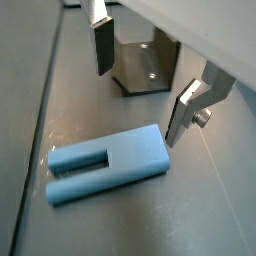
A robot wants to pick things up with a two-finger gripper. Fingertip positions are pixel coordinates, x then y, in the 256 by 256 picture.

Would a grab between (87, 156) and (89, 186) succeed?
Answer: No

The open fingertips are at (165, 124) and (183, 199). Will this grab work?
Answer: No

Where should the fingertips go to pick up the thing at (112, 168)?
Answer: [[107, 131], [109, 207]]

